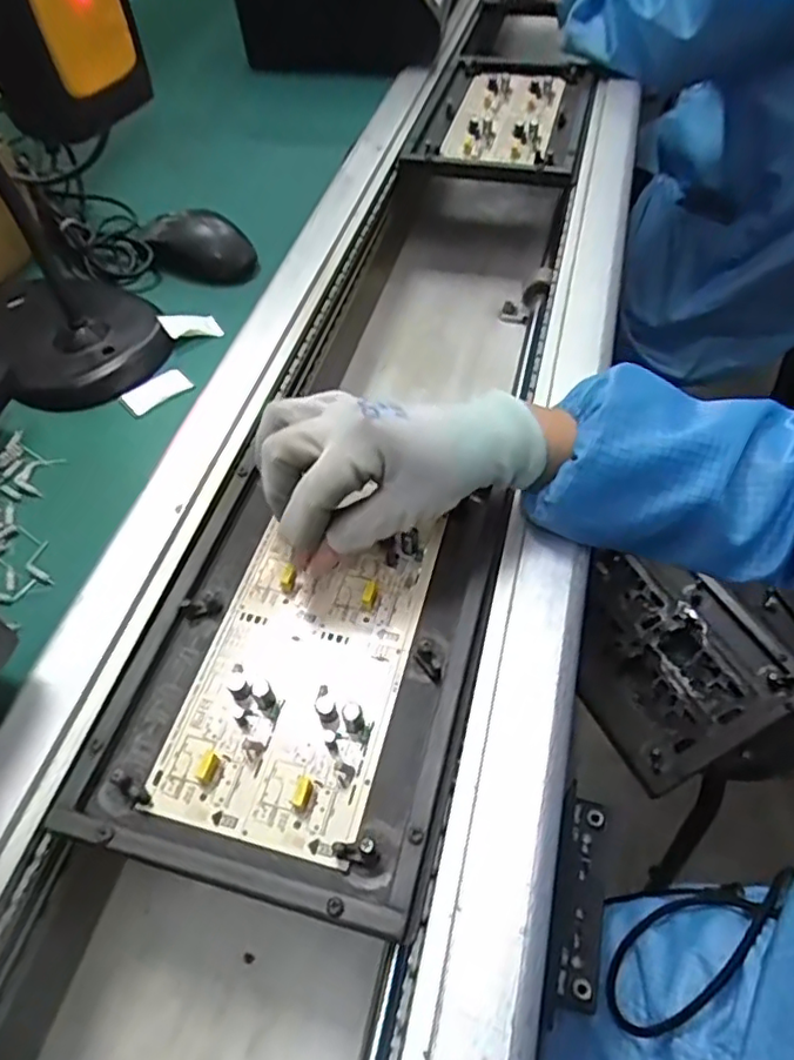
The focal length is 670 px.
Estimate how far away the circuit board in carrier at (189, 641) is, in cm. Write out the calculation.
Edges: (503, 493), (366, 933)
Actual size ≈ 24.4 cm
Size in pixels = sqrt((503 - 366)^2 + (933 - 493)^2) = 461 px
Distance from the camera = focal length * actual size / size in pixels = 670 * 24.4 / 461 = 35.5 cm
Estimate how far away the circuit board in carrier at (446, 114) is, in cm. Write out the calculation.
Edges: (404, 160), (598, 80)
Actual size ≈ 20.7 cm
Size in pixels = sqrt((598 - 404)^2 + (160 - 80)^2) = 210 px
Distance from the camera = focal length * actual size / size in pixels = 670 * 20.7 / 210 = 66.0 cm
